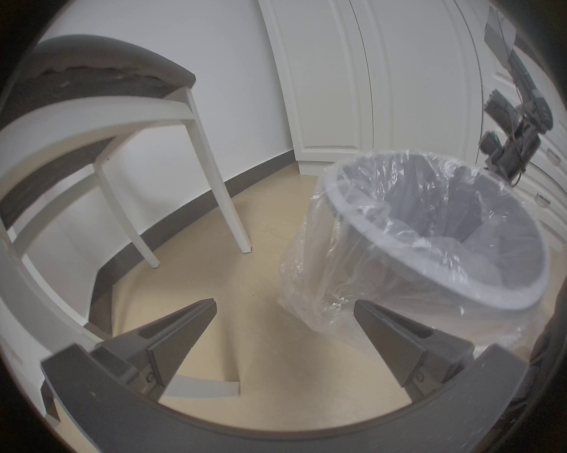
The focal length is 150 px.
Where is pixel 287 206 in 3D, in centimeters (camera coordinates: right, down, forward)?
(1.6, -8.1, 59.0)

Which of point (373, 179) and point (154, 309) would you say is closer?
point (373, 179)

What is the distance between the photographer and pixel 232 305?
30.1cm

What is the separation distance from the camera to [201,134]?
0.247 meters

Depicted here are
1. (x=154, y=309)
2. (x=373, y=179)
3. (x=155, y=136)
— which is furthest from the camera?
(x=155, y=136)

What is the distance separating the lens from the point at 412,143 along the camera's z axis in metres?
0.396

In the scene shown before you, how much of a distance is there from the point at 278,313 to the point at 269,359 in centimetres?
8.7

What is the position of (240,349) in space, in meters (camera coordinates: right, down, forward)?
(-0.078, 0.221, 0.224)

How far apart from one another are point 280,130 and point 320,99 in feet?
1.402

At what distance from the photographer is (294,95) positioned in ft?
1.823

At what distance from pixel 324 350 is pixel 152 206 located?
2.378ft

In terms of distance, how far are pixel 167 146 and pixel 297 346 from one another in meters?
0.760

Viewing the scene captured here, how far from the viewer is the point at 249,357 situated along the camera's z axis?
0.210m

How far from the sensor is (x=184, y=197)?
23.35 inches

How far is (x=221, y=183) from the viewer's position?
12.39 inches

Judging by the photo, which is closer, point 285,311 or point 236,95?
point 285,311

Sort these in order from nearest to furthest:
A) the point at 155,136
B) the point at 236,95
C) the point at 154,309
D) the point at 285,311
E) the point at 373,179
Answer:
the point at 373,179, the point at 285,311, the point at 154,309, the point at 155,136, the point at 236,95

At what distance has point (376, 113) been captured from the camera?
0.417 metres

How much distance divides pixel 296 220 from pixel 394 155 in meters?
0.357

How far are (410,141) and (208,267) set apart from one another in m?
0.789

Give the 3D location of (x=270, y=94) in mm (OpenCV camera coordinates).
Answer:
(-79, -794, 731)

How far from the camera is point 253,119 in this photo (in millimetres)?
719

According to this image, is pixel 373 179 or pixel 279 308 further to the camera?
pixel 279 308
